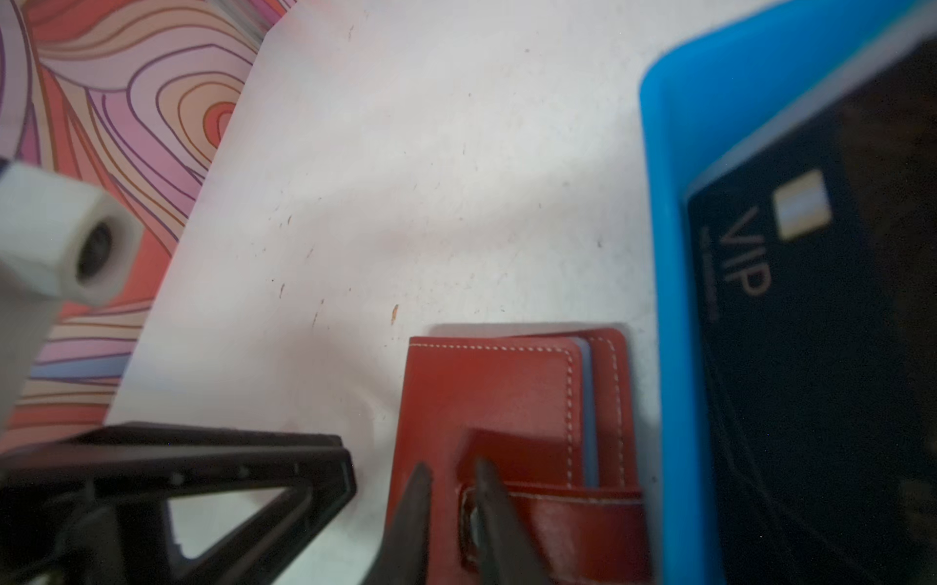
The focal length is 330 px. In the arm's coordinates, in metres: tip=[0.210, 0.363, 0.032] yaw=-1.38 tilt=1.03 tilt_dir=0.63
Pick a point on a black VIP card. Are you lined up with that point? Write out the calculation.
Black VIP card: at (811, 303)
Going straight down, the gripper lands at: (466, 475)
Gap right in the image ≈ 0.086 m
Gap up in the image ≈ 0.031 m
Image right, in the arm's axes = (cos(yaw), sin(yaw)) = (cos(-1.38), sin(-1.38)) = (0.190, -0.982)
Image up, in the arm's axes = (-sin(yaw), cos(yaw)) = (0.982, 0.190)
Move = gap right × image right + gap up × image up = 0.086 × (0.190, -0.982) + 0.031 × (0.982, 0.190) = (0.047, -0.079) m
New position = tip + move = (0.210, 0.363) + (0.047, -0.079) = (0.257, 0.284) m
Distance to move = √(0.047² + (-0.079)²) = 0.092 m
Lined up (within 0.02 m)? 0.092 ≥ 0.02, so no
